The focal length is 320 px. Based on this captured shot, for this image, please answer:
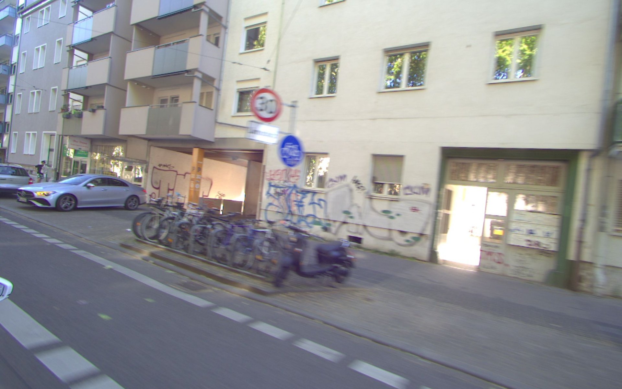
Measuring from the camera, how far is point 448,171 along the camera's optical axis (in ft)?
33.1

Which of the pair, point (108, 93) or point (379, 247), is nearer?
point (379, 247)

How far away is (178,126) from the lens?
14.3 meters

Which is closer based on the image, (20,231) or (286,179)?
(20,231)

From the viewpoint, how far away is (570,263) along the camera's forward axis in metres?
8.06

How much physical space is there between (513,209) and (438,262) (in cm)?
254

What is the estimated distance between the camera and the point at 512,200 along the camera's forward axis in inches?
361

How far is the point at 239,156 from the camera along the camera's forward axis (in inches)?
676

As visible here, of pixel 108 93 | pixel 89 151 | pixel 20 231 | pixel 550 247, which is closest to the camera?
pixel 20 231

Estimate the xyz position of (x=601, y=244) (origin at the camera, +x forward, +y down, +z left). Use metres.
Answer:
(7.75, 0.96, -7.00)

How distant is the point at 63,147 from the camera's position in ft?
77.4

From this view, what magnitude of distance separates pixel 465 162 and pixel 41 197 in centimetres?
1414

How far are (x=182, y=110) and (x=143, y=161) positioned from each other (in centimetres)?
553

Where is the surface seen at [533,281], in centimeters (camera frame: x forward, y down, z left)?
(876, 206, -607)

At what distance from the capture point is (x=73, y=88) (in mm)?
19884

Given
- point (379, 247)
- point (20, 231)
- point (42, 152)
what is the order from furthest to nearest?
1. point (42, 152)
2. point (379, 247)
3. point (20, 231)

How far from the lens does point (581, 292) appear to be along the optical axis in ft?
25.9

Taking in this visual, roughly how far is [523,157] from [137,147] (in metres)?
18.9

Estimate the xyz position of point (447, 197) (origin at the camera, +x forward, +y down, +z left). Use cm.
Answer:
(1046, -17, -441)

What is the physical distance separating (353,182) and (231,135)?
6.60m

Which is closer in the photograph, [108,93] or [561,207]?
[561,207]

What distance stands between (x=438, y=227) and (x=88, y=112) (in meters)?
23.6

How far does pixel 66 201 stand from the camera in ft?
38.5
